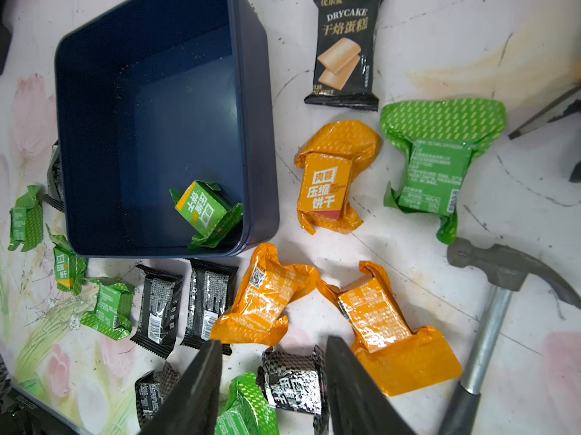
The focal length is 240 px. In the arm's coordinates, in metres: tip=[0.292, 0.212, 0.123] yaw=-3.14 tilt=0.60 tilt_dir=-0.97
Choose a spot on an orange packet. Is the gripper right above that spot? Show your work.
Orange packet: pixel (273, 284)
Going straight down, the gripper lands at: (317, 289)
Error right in the image ≈ -0.030 m
Error up in the image ≈ 0.003 m
Image right, in the arm's axes = (cos(yaw), sin(yaw)) = (cos(-3.14), sin(-3.14)) = (-1.000, -0.002)
Image up, in the arm's axes = (-sin(yaw), cos(yaw)) = (0.002, -1.000)
Move = error right * image right + error up * image up = -0.030 * (-1.000, -0.002) + 0.003 * (0.002, -1.000) = (0.030, -0.003) m
Goal = tip + move = (0.292, 0.212) + (0.030, -0.003) = (0.322, 0.209) m
Length of the move = sqrt(0.030^2 + (-0.003)^2) = 0.030 m
Lined up (within 0.02 m)? 0.030 >= 0.02, so no
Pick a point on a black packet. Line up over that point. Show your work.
Black packet: pixel (345, 17)
Going straight down, the gripper lands at: (317, 289)
Error right in the image ≈ 0.022 m
Error up in the image ≈ 0.182 m
Image right, in the arm's axes = (cos(yaw), sin(yaw)) = (cos(-3.14), sin(-3.14)) = (-1.000, -0.002)
Image up, in the arm's axes = (-sin(yaw), cos(yaw)) = (0.002, -1.000)
Move = error right * image right + error up * image up = 0.022 * (-1.000, -0.002) + 0.182 * (0.002, -1.000) = (-0.022, -0.182) m
Goal = tip + move = (0.292, 0.212) + (-0.022, -0.182) = (0.270, 0.030) m
Length of the move = sqrt((-0.022)^2 + (-0.182)^2) = 0.183 m
Lined up already (within 0.02 m)? 0.183 >= 0.02, so no
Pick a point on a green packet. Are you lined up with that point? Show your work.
Green packet: pixel (442, 133)
Going straight down, the gripper lands at: (317, 289)
Error right in the image ≈ 0.081 m
Error up in the image ≈ 0.102 m
Image right, in the arm's axes = (cos(yaw), sin(yaw)) = (cos(-3.14), sin(-3.14)) = (-1.000, -0.002)
Image up, in the arm's axes = (-sin(yaw), cos(yaw)) = (0.002, -1.000)
Move = error right * image right + error up * image up = 0.081 * (-1.000, -0.002) + 0.102 * (0.002, -1.000) = (-0.081, -0.102) m
Goal = tip + move = (0.292, 0.212) + (-0.081, -0.102) = (0.211, 0.110) m
Length of the move = sqrt((-0.081)^2 + (-0.102)^2) = 0.130 m
Lined up (within 0.02 m)? 0.130 >= 0.02, so no
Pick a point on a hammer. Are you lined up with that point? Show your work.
Hammer: pixel (505, 263)
Going straight down, the gripper lands at: (317, 289)
Error right in the image ≈ 0.111 m
Error up in the image ≈ 0.025 m
Image right, in the arm's axes = (cos(yaw), sin(yaw)) = (cos(-3.14), sin(-3.14)) = (-1.000, -0.002)
Image up, in the arm's axes = (-sin(yaw), cos(yaw)) = (0.002, -1.000)
Move = error right * image right + error up * image up = 0.111 * (-1.000, -0.002) + 0.025 * (0.002, -1.000) = (-0.111, -0.025) m
Goal = tip + move = (0.292, 0.212) + (-0.111, -0.025) = (0.181, 0.187) m
Length of the move = sqrt((-0.111)^2 + (-0.025)^2) = 0.114 m
Lined up (within 0.02 m)? 0.114 >= 0.02, so no
